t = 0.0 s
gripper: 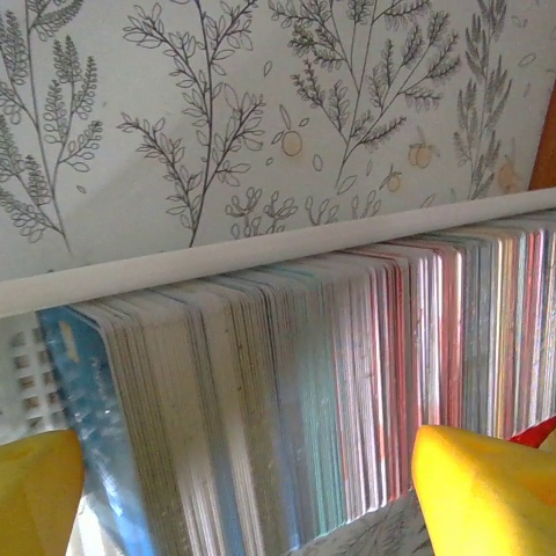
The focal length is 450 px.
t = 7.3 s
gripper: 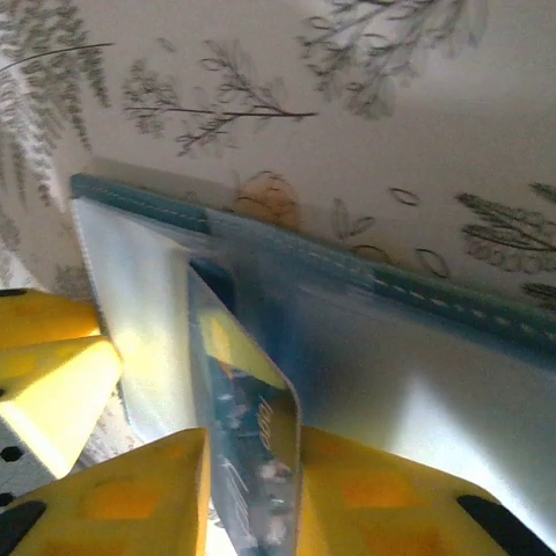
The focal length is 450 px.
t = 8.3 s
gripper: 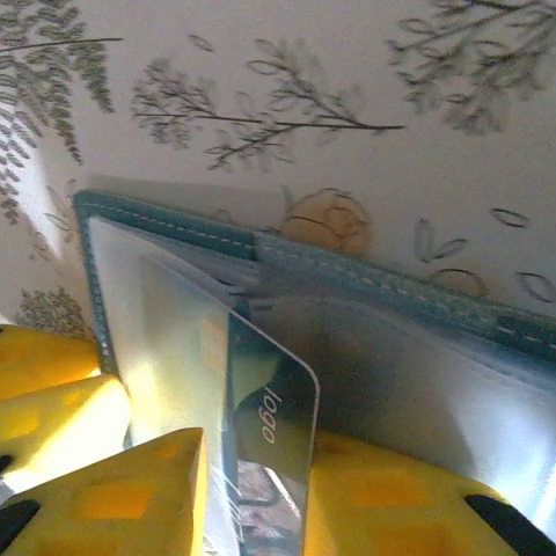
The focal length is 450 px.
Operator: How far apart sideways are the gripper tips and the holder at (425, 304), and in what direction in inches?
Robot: Right: 1.2in.
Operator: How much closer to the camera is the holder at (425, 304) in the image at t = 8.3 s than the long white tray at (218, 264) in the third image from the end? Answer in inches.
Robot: 1.8in.
